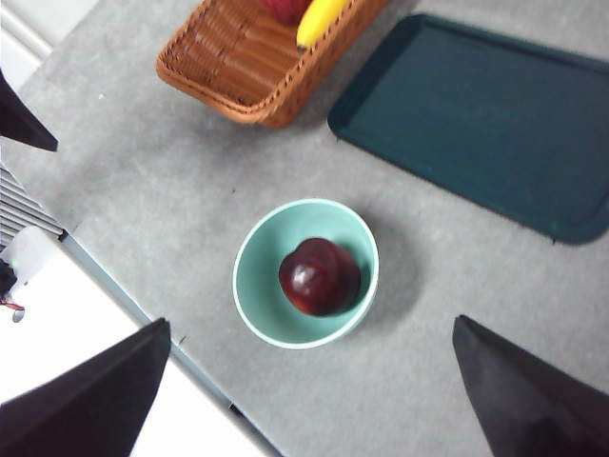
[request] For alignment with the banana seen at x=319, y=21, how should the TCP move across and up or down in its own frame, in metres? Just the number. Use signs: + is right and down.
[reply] 0.007, -0.109
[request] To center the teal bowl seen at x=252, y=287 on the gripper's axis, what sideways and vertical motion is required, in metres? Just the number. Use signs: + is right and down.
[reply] -0.052, 0.109
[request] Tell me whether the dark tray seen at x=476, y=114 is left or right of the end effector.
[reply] right
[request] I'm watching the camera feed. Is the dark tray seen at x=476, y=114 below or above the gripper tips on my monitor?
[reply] Above
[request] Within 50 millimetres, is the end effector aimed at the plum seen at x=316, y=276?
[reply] No
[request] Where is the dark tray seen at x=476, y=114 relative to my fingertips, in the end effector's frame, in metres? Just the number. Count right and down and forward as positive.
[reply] 0.147, -0.026, 0.293
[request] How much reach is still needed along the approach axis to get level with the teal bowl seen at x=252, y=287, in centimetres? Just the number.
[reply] 22.1
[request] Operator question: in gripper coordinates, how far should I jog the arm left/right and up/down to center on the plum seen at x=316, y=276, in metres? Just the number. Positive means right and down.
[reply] 0.003, 0.078
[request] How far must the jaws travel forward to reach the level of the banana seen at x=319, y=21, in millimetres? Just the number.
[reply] 379
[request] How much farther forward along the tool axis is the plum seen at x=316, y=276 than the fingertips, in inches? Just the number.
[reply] 7.1
